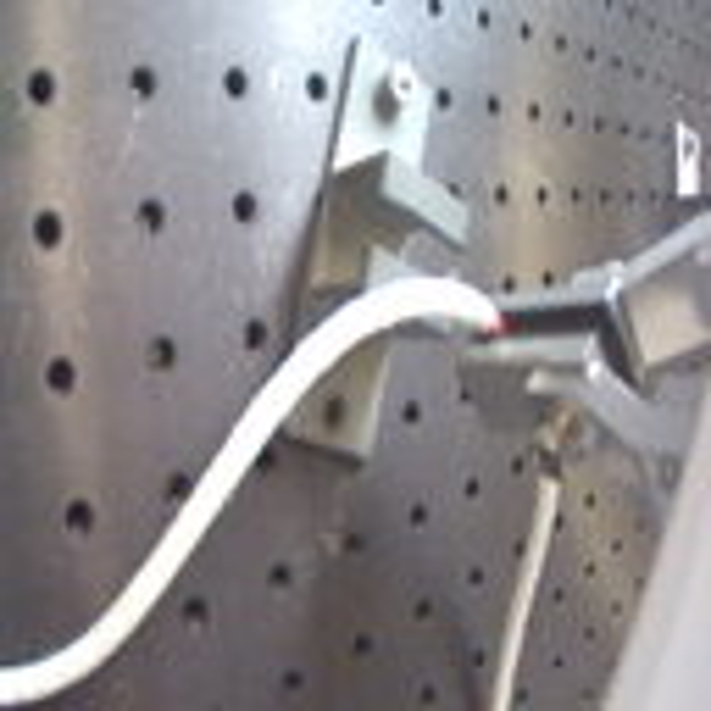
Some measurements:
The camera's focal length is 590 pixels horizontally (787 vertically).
Euclidean the surface at (491, 447)–the surface at (302, 641): 8.1cm
Euclidean the surface at (497, 502)–the surface at (452, 386): 3.8cm
Euclidean the surface at (152, 680)–the surface at (508, 530): 12.6cm
proximity winner the surface at (491, 447) vs the surface at (302, 641): The surface at (302, 641)
farther from viewpoint the surface at (508, 530) vs the surface at (152, 680): The surface at (508, 530)
distance from camera to the surface at (452, 386): 18.0cm
depth to the surface at (252, 208): 14.0cm
